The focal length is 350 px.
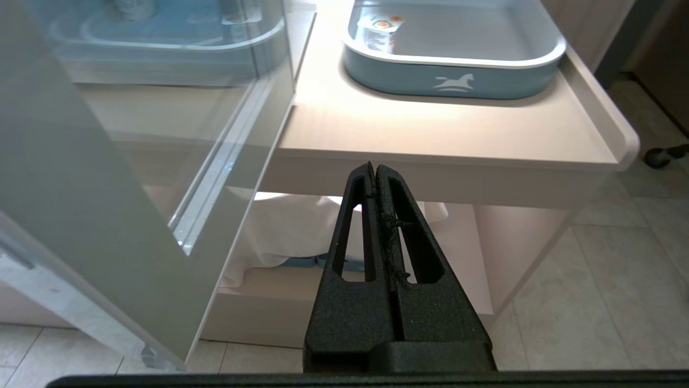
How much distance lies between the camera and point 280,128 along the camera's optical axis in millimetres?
455

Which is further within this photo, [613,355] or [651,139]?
[651,139]

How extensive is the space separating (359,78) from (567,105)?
312 millimetres

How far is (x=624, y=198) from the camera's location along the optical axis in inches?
59.67

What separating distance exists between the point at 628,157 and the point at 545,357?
980 mm

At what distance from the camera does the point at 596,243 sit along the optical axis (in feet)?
4.567

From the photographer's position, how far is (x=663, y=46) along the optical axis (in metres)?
2.026

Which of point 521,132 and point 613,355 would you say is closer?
point 521,132

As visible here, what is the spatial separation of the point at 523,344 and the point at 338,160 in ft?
3.558

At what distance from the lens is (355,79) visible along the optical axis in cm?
56.2

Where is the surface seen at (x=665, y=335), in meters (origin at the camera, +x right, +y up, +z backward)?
(1.110, -0.486, -1.204)

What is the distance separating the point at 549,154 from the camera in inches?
17.60

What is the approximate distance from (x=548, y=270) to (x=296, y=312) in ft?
3.233

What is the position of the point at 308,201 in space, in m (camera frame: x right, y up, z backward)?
(-0.077, -0.012, -0.745)

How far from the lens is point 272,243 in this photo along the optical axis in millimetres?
823

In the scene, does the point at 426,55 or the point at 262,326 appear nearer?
the point at 426,55

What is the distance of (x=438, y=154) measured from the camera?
0.448 m

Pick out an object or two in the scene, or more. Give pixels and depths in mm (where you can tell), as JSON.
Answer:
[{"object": "grey-blue tray", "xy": [452, 81], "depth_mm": 510}, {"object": "similar tub", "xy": [379, 31], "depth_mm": 546}, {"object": "door", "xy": [81, 178]}]
